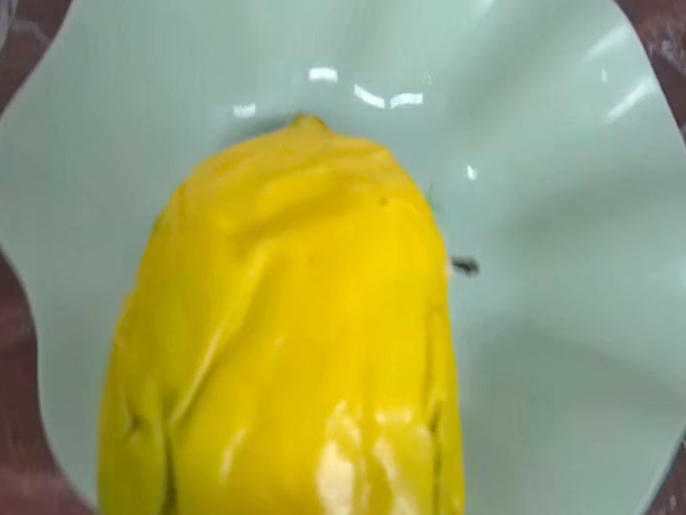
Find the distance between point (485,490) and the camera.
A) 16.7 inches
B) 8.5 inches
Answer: B
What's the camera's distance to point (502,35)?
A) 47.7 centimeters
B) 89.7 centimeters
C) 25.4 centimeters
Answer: C
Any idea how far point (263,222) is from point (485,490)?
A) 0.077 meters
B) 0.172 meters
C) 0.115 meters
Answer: B
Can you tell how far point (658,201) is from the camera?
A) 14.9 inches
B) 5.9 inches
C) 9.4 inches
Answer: C
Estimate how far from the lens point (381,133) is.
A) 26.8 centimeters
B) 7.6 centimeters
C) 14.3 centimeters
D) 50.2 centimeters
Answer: A
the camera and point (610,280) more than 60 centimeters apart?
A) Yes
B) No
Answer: B
